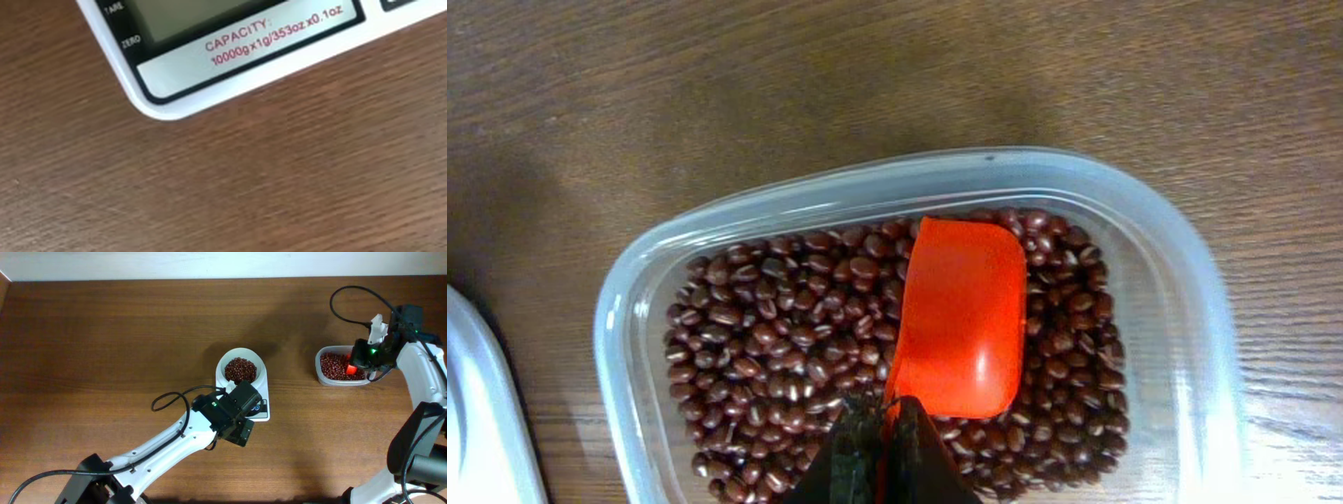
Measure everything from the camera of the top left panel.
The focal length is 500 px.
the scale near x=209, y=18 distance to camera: 143 millimeters
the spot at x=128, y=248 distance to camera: 184 millimeters
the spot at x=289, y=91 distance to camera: 164 millimeters
